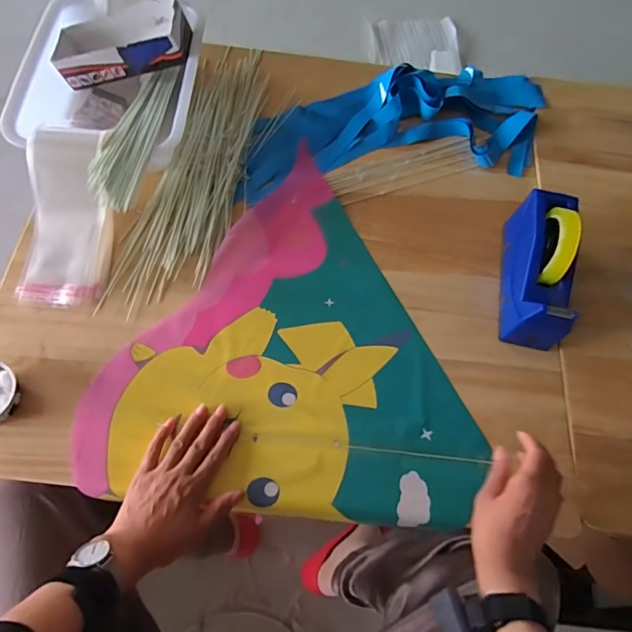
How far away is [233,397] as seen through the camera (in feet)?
1.976

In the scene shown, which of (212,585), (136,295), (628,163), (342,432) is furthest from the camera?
(212,585)

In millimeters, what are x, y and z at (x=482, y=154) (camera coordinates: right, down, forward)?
(275, -268, 782)

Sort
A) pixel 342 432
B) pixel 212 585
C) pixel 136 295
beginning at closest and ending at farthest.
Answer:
pixel 342 432 < pixel 136 295 < pixel 212 585

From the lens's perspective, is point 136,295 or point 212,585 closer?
point 136,295

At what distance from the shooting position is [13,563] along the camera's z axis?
0.562 m

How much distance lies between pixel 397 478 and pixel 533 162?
589mm

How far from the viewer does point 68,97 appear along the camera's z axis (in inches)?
30.34

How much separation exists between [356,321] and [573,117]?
57.1 centimetres

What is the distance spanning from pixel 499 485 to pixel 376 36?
5.780 ft

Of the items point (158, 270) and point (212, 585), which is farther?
point (212, 585)

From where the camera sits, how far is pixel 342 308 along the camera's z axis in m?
0.668

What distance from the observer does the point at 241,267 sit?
67.3cm

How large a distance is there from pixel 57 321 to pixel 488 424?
58.9 centimetres

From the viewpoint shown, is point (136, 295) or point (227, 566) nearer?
point (136, 295)

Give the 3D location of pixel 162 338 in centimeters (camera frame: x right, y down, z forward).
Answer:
(-20.5, 3.0, 62.6)

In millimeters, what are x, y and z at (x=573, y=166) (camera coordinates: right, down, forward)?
(441, -257, 809)

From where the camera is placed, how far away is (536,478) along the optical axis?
49.7cm

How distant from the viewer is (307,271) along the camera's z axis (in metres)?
0.683

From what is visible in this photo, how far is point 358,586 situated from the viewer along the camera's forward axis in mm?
825

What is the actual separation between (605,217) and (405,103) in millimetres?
382

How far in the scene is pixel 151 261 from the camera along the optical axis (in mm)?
666

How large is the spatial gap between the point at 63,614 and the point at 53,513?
0.231 meters
